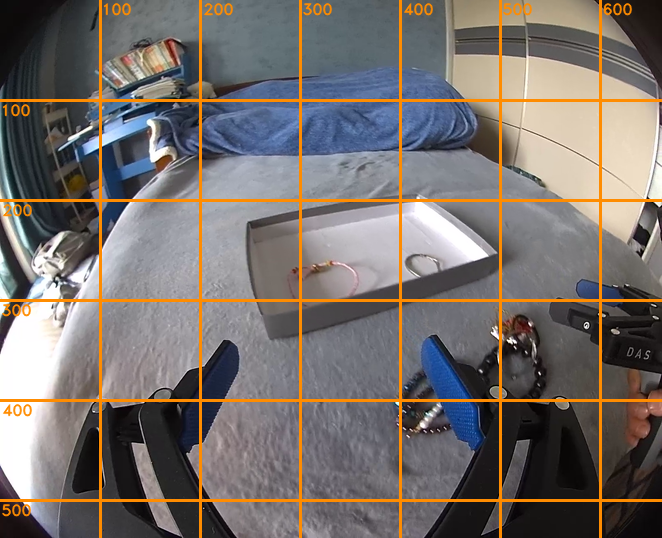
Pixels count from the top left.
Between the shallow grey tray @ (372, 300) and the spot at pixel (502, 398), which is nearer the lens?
Going with the spot at pixel (502, 398).
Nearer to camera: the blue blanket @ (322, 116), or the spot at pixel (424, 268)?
The spot at pixel (424, 268) sits closer.
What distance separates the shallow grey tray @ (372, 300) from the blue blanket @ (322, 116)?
It comes to 34.6 inches.
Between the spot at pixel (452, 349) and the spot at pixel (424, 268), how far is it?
They're about 4.9 inches apart.
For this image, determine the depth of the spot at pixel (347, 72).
I'd estimate 53.5 inches.
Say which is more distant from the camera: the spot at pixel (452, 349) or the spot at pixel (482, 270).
It's the spot at pixel (482, 270).
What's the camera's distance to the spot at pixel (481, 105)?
The depth is 50.5 inches.
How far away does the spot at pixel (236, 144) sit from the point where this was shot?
32.7 inches from the camera.
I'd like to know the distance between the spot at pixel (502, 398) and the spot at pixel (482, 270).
Just about 10.4 inches.
